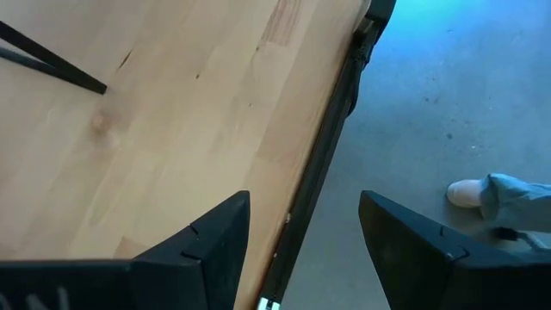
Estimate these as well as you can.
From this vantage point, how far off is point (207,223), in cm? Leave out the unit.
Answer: 7.6
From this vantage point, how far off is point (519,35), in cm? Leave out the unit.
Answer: 125.5
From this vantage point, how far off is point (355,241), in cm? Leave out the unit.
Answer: 104.6
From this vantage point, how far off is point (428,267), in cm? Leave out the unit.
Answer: 6.3
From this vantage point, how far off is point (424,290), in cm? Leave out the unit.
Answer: 6.5
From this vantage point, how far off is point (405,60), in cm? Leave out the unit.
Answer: 122.7
